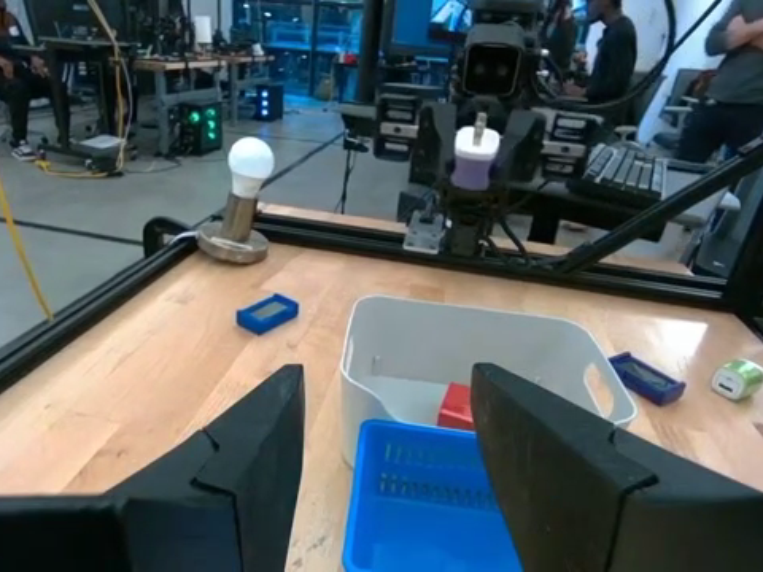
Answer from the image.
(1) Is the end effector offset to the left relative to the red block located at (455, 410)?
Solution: Yep.
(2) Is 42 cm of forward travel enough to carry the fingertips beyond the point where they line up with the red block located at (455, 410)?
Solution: Yep.
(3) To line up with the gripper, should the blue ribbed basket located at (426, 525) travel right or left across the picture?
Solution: left
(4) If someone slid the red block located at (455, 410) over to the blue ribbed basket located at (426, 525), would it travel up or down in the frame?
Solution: down
